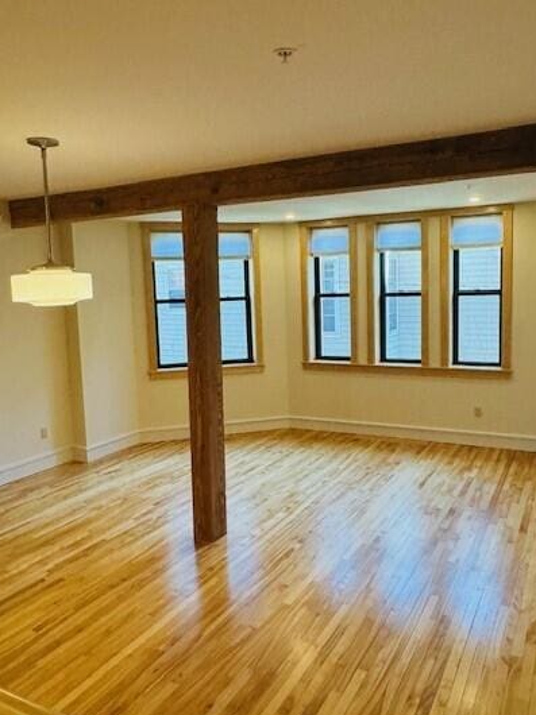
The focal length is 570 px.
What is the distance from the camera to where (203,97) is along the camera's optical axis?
7.71ft

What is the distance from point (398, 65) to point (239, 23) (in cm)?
67

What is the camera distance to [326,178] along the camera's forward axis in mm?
3454

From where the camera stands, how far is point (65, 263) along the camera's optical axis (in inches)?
231

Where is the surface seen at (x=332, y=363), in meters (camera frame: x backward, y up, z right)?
(-6.98, -0.07, 0.80)

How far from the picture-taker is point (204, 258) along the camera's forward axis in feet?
13.1

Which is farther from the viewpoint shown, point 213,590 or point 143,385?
point 143,385

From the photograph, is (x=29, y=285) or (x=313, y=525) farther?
(x=313, y=525)

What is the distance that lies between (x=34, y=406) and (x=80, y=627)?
3.09 meters

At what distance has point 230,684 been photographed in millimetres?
2628

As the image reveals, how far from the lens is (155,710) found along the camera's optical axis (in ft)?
8.13

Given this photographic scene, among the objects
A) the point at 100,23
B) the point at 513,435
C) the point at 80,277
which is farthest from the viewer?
the point at 513,435

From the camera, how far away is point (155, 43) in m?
1.82

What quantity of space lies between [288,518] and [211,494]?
0.72 m

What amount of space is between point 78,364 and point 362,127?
418cm

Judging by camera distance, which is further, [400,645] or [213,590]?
[213,590]

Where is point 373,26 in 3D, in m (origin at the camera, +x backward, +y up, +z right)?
(-1.70, 1.02, 0.32)

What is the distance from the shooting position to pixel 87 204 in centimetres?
445

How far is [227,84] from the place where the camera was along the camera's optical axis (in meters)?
2.20

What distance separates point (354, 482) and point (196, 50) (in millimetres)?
4177

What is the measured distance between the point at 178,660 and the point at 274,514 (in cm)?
184

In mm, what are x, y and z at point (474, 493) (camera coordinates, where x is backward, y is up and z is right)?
(-4885, -1174, 1791)

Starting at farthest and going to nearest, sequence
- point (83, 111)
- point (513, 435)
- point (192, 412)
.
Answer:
1. point (513, 435)
2. point (192, 412)
3. point (83, 111)
